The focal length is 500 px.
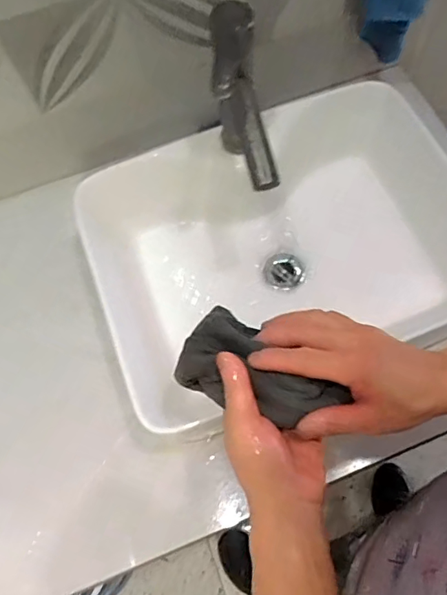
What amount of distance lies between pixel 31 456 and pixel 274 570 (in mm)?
425

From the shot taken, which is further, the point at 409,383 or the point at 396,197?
the point at 396,197

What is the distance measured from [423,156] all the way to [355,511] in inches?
36.24

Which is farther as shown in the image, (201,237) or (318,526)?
(201,237)

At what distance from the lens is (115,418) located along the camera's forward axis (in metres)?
0.680

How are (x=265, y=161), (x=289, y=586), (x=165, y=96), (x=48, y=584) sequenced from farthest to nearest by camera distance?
(x=165, y=96) → (x=48, y=584) → (x=265, y=161) → (x=289, y=586)

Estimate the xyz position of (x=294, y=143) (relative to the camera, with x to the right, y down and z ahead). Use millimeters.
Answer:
(99, -212, 676)

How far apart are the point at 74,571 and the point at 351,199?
0.604 meters

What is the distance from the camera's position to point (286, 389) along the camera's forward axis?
405 mm

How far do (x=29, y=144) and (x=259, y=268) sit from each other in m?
0.391

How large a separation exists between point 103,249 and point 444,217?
453 millimetres

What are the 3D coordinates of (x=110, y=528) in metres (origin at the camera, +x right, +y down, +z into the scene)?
(-0.144, 0.298, 0.657)

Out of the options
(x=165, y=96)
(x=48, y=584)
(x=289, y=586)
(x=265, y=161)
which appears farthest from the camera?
(x=165, y=96)

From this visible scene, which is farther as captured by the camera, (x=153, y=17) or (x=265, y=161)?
(x=153, y=17)

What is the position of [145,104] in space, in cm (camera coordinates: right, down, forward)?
(-11.7, -29.6, 76.5)

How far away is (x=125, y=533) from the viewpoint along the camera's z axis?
655 mm

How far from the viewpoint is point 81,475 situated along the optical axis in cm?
67.4

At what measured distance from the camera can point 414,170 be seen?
655 mm

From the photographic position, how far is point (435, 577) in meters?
0.292

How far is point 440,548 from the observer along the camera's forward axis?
0.306 m

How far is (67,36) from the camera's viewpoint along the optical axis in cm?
62.8

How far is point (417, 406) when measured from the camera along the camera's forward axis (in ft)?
1.274

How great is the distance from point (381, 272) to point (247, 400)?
14.61 inches
